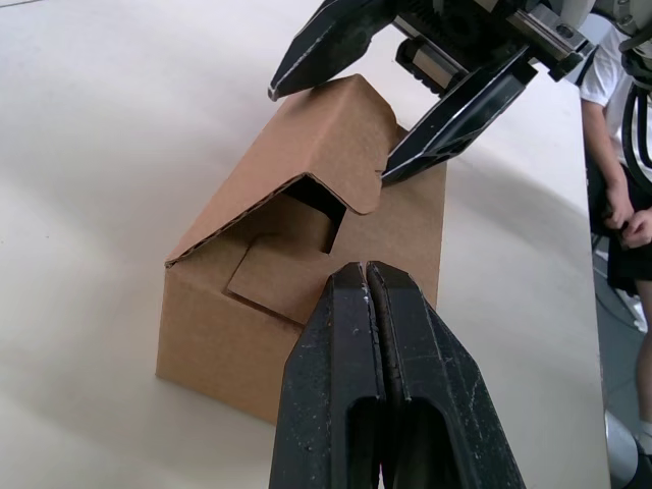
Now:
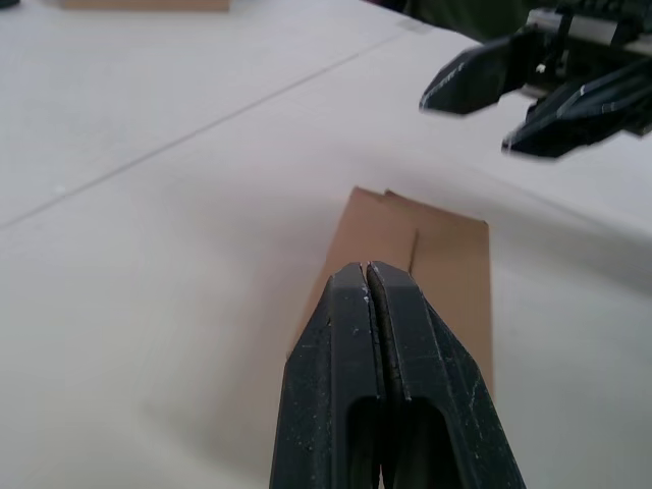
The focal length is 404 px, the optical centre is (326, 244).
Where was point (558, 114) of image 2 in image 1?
moved
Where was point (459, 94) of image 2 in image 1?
moved
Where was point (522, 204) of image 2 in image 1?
hidden
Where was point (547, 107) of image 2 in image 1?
moved
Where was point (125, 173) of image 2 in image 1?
out of view
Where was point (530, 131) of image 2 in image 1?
moved
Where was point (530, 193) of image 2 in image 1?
hidden
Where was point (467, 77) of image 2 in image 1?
moved
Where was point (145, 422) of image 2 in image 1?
out of view
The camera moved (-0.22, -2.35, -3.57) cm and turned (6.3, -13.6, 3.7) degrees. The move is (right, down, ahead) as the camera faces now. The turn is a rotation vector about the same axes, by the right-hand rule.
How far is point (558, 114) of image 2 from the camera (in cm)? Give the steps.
In image 1: it moved, so can't triangulate
Estimated depth ~ 13.6 cm
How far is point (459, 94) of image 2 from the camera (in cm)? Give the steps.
In image 1: it moved, so can't triangulate
Estimated depth ~ 17.2 cm
